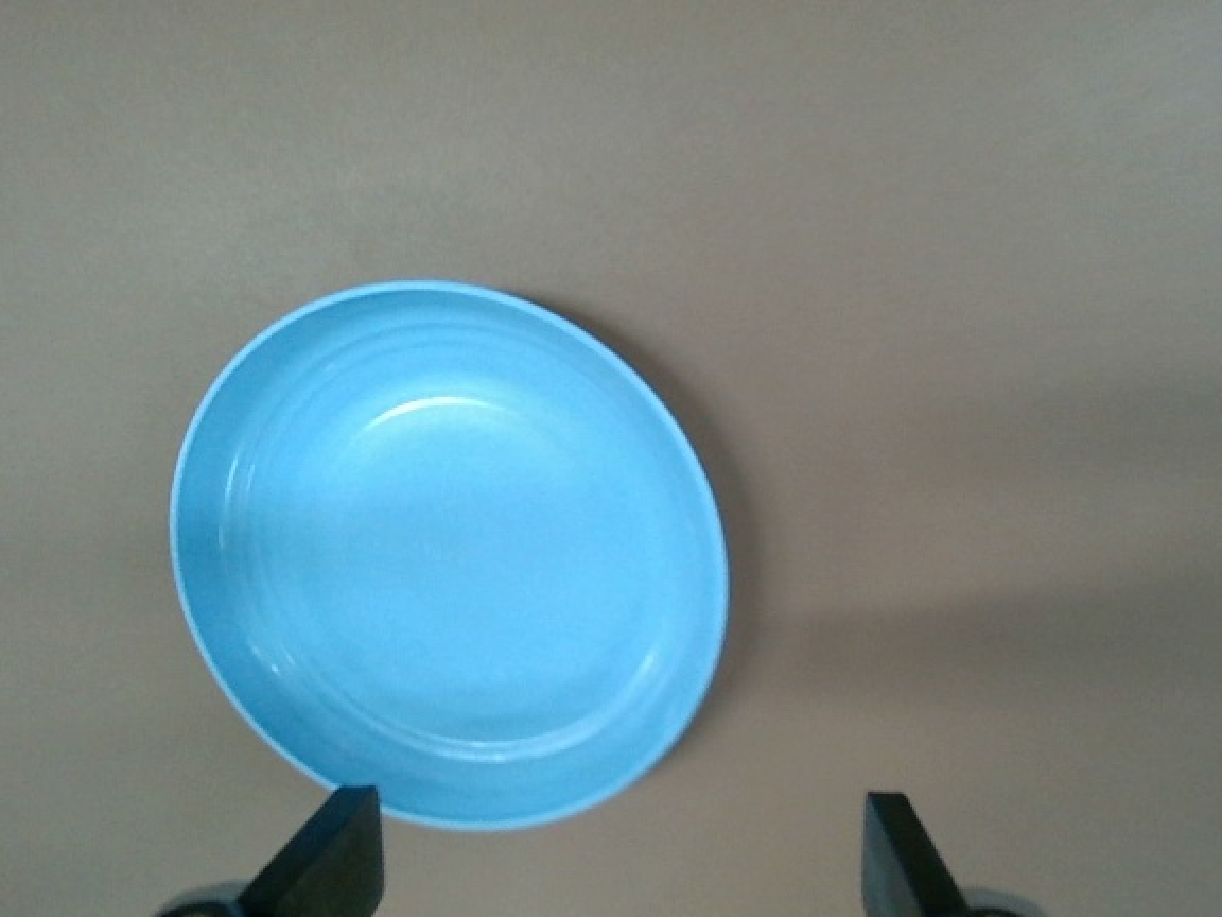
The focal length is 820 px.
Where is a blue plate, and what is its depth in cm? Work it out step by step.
Location: (450, 552)
Edge pixels: (187, 438), (714, 668)
Apparent size = √((714 − 187)² + (668 − 438)²) = 575 px
True size ≈ 19.7 cm
Depth = focal length × true size ÷ apparent size = 820 × 19.7 ÷ 575 = 28.1 cm
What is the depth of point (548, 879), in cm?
33.5
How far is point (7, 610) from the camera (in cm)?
33.3
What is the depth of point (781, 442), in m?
0.280
